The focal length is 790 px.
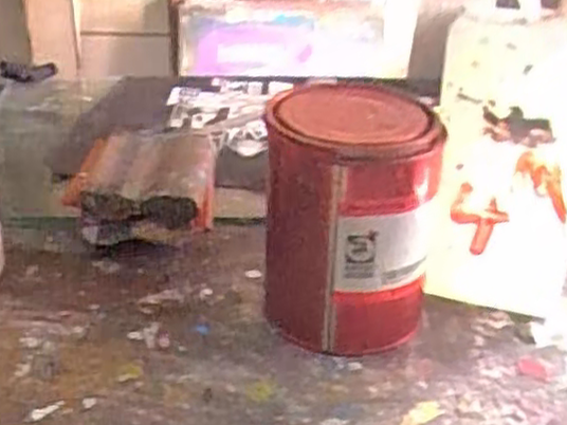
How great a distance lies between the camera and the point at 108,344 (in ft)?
1.650

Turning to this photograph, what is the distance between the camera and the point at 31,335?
50.5 centimetres

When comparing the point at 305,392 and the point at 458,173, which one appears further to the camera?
the point at 458,173

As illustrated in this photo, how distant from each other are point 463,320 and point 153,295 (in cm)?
21.4

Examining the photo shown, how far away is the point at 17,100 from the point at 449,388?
1.966ft

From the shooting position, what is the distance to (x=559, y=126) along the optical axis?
499 millimetres

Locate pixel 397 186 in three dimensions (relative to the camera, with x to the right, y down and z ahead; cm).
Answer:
(6.5, -1.5, 45.9)

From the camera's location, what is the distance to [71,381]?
0.469m

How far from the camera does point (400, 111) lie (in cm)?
49.1

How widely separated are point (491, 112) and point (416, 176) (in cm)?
7.9

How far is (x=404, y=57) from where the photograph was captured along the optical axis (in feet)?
5.817

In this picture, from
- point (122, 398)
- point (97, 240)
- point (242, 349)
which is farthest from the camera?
point (97, 240)

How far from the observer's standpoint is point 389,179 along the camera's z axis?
456 mm

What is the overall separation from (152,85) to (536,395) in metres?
0.643

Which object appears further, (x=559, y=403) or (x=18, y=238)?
(x=18, y=238)

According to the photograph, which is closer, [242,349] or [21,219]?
[242,349]

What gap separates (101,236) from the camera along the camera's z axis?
595 millimetres

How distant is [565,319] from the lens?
0.548 metres

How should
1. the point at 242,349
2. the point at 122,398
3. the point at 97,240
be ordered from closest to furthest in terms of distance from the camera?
the point at 122,398, the point at 242,349, the point at 97,240

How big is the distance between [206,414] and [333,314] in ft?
0.330

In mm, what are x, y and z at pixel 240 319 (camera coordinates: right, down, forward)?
(-29, 73, 536)

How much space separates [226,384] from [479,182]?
210 millimetres

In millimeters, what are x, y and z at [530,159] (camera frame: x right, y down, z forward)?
(154, -33, 504)
